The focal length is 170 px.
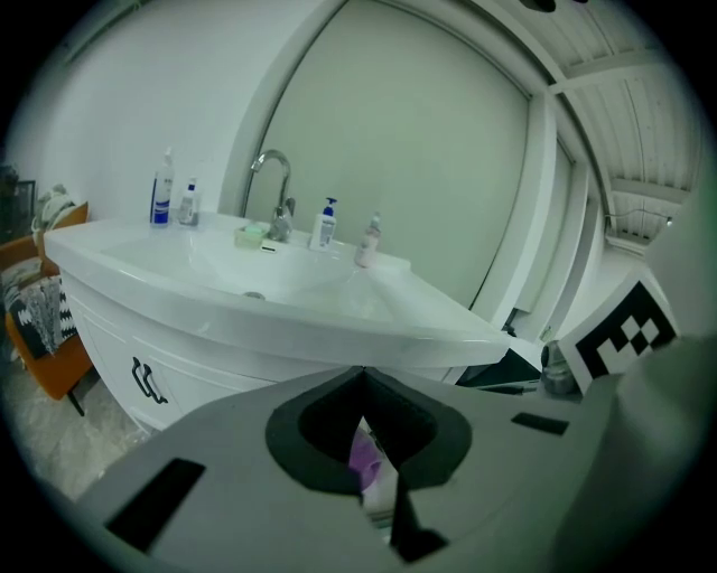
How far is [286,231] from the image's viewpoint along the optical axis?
1.625 feet

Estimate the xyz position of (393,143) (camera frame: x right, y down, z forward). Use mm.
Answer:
(157, -672, 658)

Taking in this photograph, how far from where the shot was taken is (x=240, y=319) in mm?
129

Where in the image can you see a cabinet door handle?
(147, 373)

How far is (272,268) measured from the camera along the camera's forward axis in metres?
0.463

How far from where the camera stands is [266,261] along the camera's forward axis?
457mm

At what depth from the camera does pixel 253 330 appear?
0.443ft

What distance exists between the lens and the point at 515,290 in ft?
3.071

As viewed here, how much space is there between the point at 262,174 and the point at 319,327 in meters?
0.801

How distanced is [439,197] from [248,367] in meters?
1.017

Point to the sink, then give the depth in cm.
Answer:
[258, 291], 43.8 cm

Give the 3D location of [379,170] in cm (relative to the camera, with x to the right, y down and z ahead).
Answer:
(8.6, -53.4, 69.9)

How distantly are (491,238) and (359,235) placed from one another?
907 mm

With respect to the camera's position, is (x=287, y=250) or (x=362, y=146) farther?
(x=362, y=146)

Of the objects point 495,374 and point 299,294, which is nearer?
point 299,294

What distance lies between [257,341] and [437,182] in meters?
0.995

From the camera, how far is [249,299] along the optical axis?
141mm

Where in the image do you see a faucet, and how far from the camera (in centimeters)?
(279, 224), 47.1 centimeters

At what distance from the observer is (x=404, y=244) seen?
86.0 cm

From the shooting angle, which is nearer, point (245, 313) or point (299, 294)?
point (245, 313)
